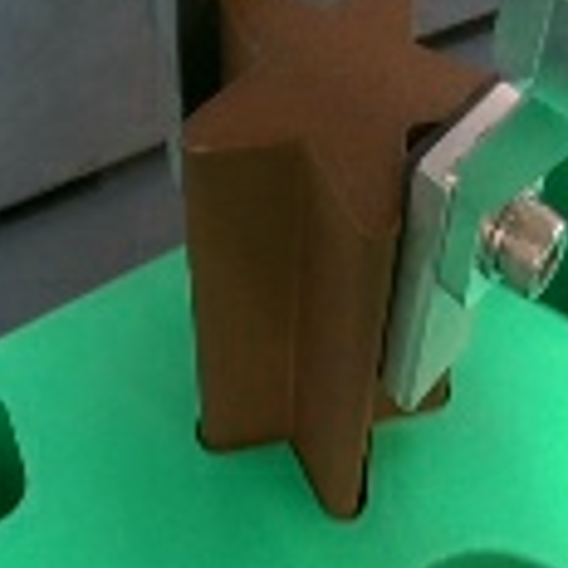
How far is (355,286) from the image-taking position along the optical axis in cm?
11.4

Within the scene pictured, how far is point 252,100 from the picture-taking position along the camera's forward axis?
0.121 m

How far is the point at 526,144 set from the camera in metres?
0.105

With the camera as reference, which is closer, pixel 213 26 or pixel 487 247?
pixel 487 247

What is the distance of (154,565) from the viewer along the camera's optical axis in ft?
0.473

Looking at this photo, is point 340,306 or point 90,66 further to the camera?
point 90,66

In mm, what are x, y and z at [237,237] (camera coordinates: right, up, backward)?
(-7, 5, -123)

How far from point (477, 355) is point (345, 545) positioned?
49 mm

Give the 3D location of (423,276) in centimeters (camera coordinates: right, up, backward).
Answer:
(2.0, 0.1, -11.4)

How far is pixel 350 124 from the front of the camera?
0.119 m

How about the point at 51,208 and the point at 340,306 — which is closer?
the point at 340,306

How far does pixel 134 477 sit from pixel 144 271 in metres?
0.047

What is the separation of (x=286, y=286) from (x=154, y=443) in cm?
4.8

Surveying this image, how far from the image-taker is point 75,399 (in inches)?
6.63

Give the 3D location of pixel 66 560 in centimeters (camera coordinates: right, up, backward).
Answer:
(-4.3, -4.1, -14.7)

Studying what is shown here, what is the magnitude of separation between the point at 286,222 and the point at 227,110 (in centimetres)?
1.6

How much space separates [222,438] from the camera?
149 millimetres

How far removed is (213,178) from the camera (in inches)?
4.59

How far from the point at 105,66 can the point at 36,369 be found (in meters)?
0.128

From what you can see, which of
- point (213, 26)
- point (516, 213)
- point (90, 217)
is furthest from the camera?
point (90, 217)

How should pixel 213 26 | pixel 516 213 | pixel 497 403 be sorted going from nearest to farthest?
1. pixel 516 213
2. pixel 213 26
3. pixel 497 403

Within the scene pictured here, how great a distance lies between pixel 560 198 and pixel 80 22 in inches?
6.57

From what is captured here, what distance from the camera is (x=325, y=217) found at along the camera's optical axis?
0.381ft
